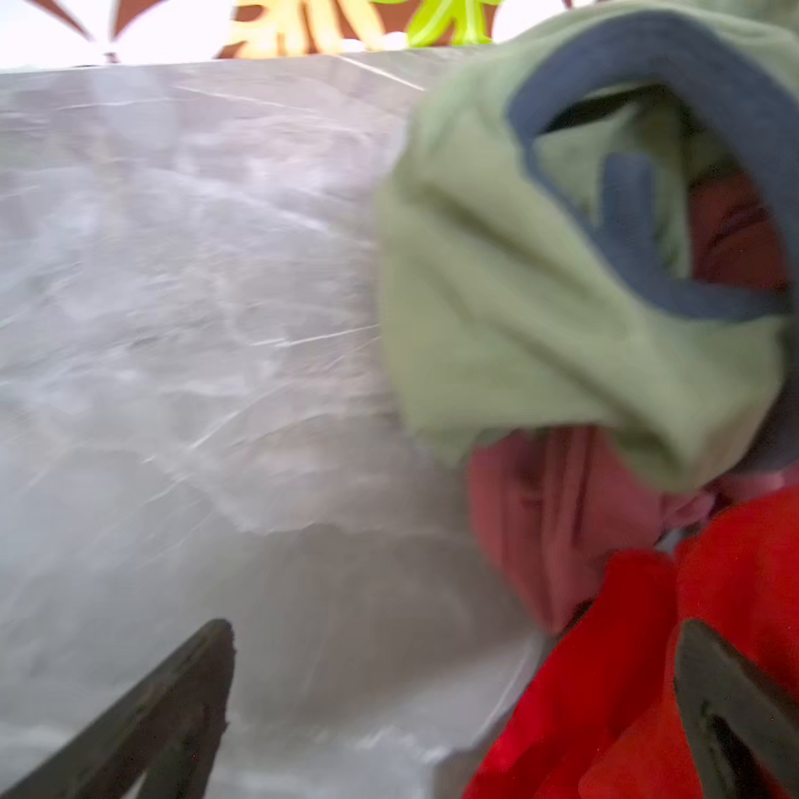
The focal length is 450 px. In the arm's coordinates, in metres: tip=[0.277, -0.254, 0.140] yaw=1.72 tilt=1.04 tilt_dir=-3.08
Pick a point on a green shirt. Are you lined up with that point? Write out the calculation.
Green shirt: pixel (544, 310)
Where the gripper would land, going straight down: (405, 679)
Gap right in the image: about 0.023 m
Gap up in the image: about 0.075 m
Image right, in the arm's axes = (cos(yaw), sin(yaw)) = (cos(1.72), sin(1.72)) = (-0.149, 0.989)
Image up, in the arm's axes = (-sin(yaw), cos(yaw)) = (-0.989, -0.149)
Move = gap right * image right + gap up * image up = 0.023 * (-0.149, 0.989) + 0.075 * (-0.989, -0.149) = (-0.078, 0.012) m
Target = tip + move = (0.277, -0.254) + (-0.078, 0.012) = (0.199, -0.242) m
Length of the move = sqrt((-0.078)^2 + 0.012^2) = 0.079 m
Lined up (within 0.02 m)? 0.079 >= 0.02, so no
